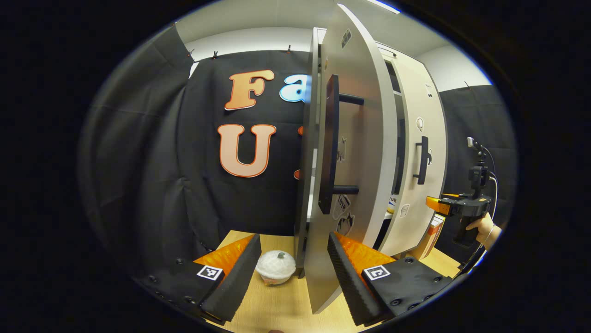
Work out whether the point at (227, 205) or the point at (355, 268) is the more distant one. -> The point at (227, 205).
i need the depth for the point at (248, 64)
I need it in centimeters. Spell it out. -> Sixty-four centimetres.
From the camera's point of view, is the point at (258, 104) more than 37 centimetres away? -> Yep.
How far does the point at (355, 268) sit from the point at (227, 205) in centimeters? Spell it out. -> Eighty-two centimetres.
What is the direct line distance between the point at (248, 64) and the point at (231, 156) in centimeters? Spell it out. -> Sixty-four centimetres.
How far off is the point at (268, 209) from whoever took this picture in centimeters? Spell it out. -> Seventy-five centimetres.
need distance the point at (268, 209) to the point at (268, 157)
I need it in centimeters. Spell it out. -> Thirty-one centimetres.
